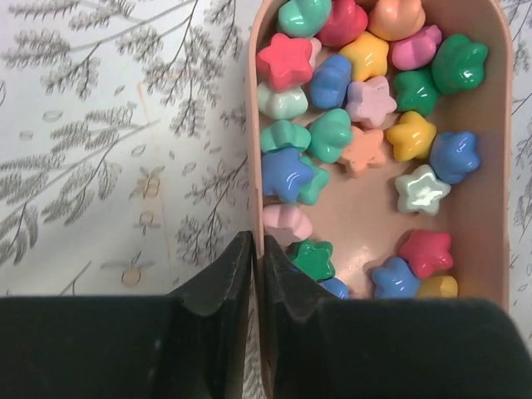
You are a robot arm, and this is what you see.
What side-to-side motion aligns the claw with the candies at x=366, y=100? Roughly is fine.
5 cm right.

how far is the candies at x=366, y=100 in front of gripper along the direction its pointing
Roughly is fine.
Approx. 4 cm.

